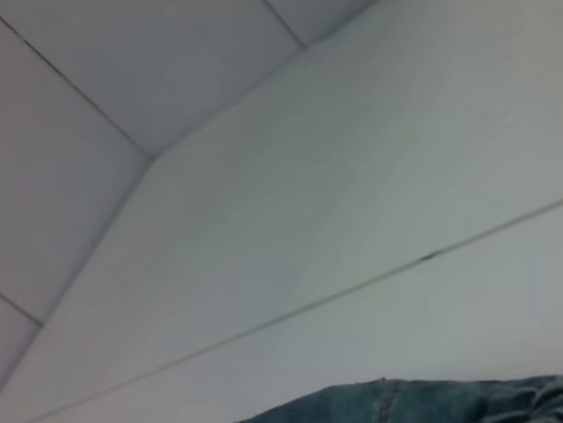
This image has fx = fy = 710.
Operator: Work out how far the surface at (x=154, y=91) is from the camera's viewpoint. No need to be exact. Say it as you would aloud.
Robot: one thousand one hundred forty-eight millimetres
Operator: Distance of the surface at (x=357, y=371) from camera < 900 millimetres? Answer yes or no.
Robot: yes
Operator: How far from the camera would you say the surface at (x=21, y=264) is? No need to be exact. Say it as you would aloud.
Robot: one thousand thirty-four millimetres
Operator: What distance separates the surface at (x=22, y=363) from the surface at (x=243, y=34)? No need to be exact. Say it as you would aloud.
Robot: five hundred forty-two millimetres
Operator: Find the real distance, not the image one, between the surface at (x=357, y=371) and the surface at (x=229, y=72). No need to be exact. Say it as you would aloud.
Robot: seven hundred thirty-five millimetres
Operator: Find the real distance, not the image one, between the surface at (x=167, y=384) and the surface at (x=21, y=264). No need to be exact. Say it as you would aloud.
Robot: five hundred fifteen millimetres
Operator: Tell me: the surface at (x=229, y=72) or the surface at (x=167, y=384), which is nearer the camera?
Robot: the surface at (x=167, y=384)
